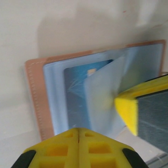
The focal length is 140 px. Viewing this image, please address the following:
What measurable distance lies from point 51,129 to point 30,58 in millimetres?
68

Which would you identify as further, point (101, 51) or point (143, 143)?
point (143, 143)

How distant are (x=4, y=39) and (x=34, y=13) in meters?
0.029

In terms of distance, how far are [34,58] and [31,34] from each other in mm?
18

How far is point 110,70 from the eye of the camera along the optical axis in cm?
13.6

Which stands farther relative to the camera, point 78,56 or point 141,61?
point 141,61

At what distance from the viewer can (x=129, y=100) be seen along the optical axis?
0.396 feet

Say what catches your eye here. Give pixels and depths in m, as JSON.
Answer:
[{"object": "dark blue credit card", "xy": [76, 94], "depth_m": 0.127}]

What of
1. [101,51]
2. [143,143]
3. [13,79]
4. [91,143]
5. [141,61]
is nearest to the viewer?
[91,143]

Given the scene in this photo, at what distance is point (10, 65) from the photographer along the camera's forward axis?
10.2 cm

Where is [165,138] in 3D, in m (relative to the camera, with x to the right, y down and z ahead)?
(0.064, 0.043, 0.110)

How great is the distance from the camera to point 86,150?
6.4 centimetres

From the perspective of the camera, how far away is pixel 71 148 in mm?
66

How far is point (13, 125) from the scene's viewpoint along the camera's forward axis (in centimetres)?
11.7

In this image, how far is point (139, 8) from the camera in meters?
0.139

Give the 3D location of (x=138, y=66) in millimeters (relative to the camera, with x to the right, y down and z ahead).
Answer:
(61, -20, 159)

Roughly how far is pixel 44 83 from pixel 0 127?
0.053m

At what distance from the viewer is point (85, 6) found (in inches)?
4.50
